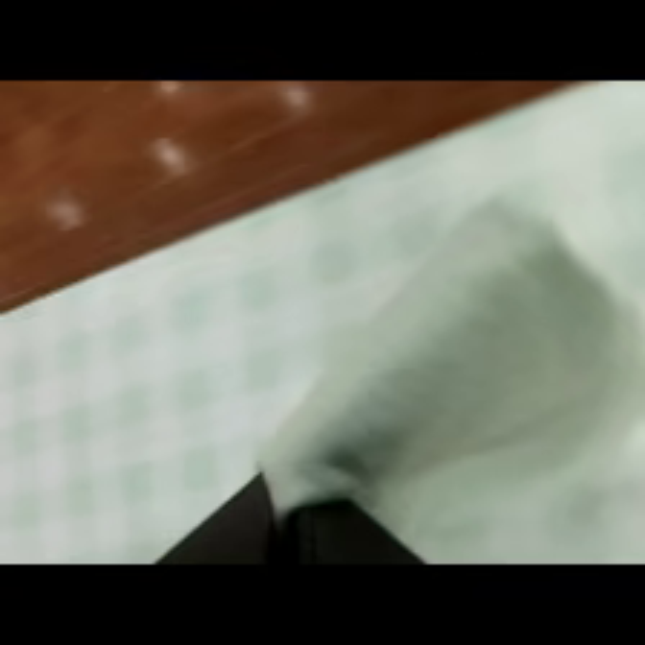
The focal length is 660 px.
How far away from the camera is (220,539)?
14.2 centimetres

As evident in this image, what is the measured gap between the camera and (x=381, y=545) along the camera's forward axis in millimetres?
138
